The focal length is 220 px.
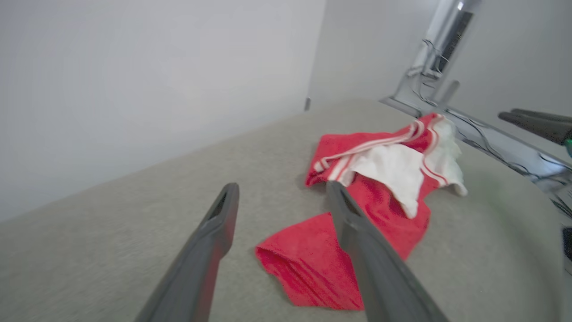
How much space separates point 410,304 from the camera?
54mm

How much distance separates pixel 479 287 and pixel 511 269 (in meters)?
0.068

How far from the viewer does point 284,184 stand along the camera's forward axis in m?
0.300

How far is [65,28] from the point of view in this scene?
10.31 inches

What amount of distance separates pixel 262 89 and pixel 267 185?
0.310 meters

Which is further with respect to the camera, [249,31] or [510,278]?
[249,31]

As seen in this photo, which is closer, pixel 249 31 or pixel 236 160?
pixel 236 160

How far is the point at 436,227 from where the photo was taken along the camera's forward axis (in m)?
0.277

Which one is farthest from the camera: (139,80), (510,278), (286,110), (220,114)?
(286,110)

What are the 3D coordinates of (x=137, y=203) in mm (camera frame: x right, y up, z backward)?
(-176, -57, -261)

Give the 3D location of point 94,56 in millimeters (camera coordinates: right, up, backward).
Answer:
(-269, 140, -301)

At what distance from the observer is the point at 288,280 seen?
0.202m

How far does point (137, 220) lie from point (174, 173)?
8.1 centimetres

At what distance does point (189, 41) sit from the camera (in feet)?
1.218

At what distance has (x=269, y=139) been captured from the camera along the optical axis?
1.288ft

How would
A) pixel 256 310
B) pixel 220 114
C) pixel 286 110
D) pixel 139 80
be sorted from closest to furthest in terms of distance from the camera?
pixel 256 310
pixel 139 80
pixel 220 114
pixel 286 110

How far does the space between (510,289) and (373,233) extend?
308 millimetres

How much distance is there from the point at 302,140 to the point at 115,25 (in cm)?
32.2

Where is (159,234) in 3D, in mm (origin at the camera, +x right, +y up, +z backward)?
(-131, -83, -230)

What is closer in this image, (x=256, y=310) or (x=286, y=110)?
(x=256, y=310)

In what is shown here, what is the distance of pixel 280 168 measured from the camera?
326 mm

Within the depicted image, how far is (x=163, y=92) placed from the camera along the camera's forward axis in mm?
396

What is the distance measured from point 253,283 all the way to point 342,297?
0.262ft
